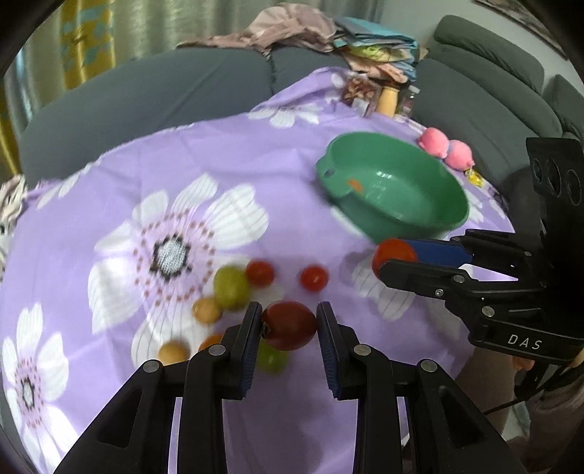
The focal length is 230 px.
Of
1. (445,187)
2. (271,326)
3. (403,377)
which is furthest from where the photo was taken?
(445,187)

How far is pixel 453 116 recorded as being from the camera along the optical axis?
51.6cm

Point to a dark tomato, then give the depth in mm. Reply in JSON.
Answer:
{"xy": [289, 325], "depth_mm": 105}

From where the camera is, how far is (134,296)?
0.19 meters

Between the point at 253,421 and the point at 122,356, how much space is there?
0.412 ft

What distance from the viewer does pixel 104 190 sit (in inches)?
10.72

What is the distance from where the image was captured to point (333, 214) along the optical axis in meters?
0.25

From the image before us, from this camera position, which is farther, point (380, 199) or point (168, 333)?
point (380, 199)

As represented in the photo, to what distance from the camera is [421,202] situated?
1.050 ft

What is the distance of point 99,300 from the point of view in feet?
0.52

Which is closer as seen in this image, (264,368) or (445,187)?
(264,368)

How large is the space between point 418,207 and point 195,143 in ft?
1.37

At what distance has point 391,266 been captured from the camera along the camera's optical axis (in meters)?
0.12

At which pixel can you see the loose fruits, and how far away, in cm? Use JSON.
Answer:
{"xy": [231, 286], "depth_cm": 19.1}

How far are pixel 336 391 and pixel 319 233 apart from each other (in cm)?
19.2

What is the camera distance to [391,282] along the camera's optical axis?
0.12 metres

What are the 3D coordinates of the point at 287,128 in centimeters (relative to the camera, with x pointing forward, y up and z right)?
(43.1, 26.0, -0.8)

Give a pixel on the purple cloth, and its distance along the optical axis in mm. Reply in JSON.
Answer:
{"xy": [277, 160], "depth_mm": 341}

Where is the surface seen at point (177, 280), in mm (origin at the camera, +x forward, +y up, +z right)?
(214, -32, -119)

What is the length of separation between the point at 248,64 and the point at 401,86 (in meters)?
0.53
